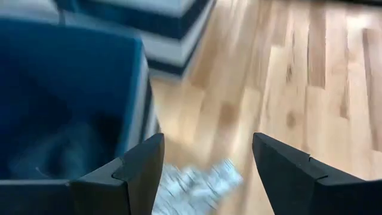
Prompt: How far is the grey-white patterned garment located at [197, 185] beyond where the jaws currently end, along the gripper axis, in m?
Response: around 0.199 meters

